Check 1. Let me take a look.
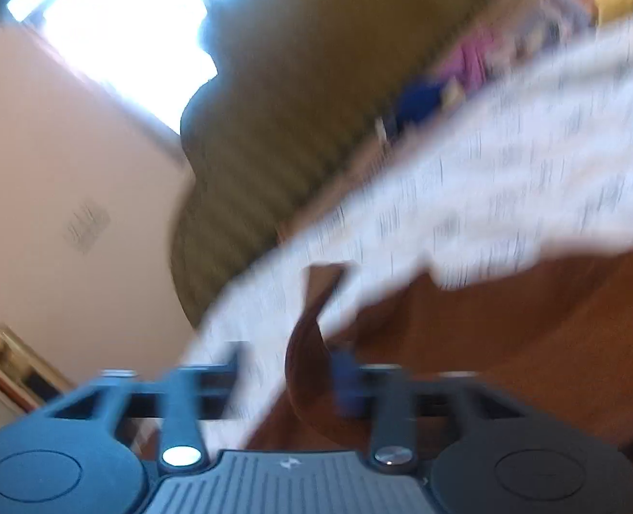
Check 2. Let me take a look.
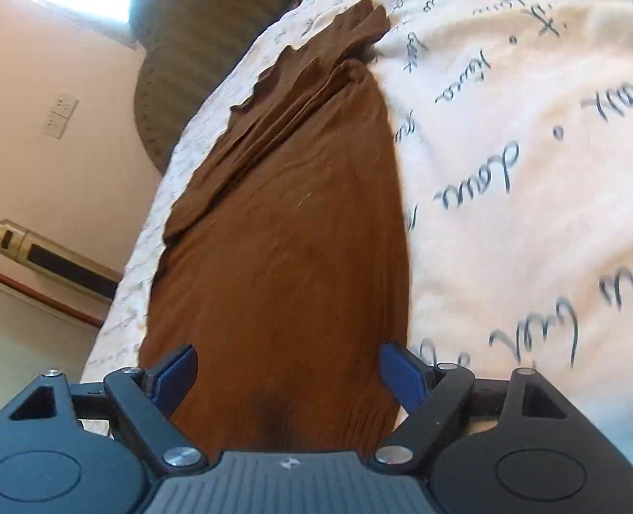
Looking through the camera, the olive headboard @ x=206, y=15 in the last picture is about 1043 millimeters away.
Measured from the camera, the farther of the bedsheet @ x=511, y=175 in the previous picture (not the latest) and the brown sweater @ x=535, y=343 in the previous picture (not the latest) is the bedsheet.
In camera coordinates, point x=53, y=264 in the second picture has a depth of 982 millimeters.
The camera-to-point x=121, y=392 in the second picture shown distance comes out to 73 millimeters.
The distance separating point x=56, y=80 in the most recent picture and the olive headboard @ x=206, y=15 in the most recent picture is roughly 610 millimeters.
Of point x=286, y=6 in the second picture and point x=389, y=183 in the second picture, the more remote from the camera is point x=286, y=6 in the second picture.
